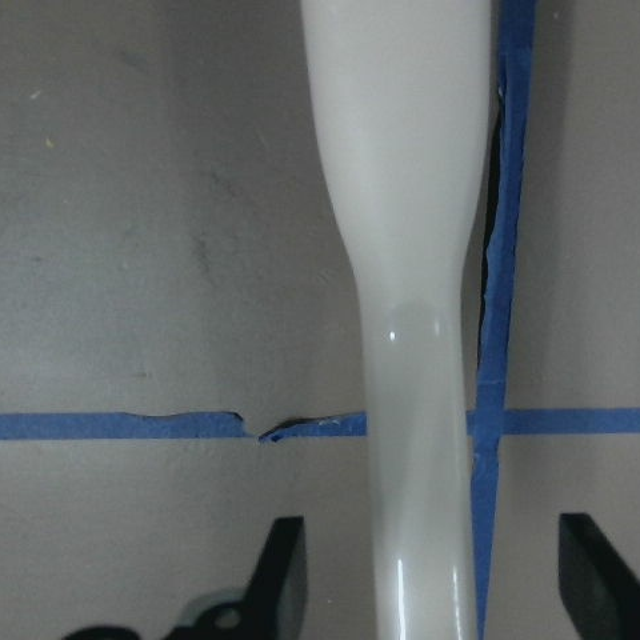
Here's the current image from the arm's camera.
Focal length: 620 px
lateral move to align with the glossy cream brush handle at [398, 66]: Left: 9mm
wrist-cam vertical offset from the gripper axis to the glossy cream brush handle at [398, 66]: Up: 111mm
